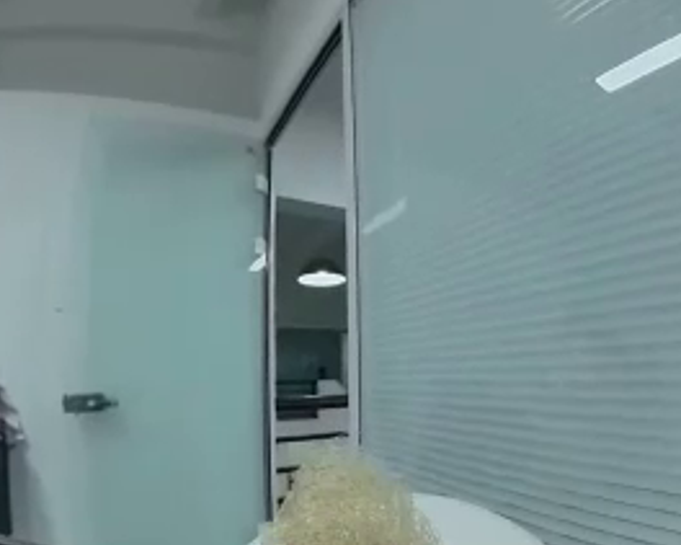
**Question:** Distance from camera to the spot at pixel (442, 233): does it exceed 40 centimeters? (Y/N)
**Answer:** Y

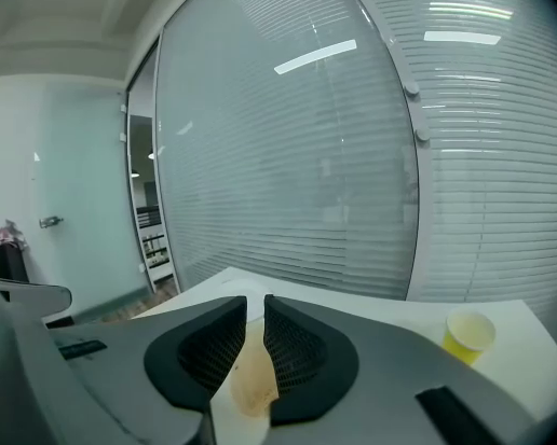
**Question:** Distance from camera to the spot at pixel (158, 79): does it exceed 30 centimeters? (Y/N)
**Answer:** Y

